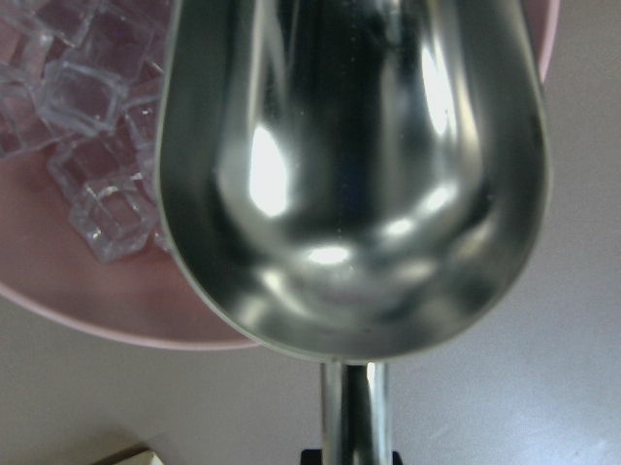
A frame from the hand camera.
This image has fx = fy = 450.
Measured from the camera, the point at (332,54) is 0.123m away.
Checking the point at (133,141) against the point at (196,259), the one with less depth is the point at (196,259).
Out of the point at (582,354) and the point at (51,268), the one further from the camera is the point at (582,354).
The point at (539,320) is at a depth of 0.296m.
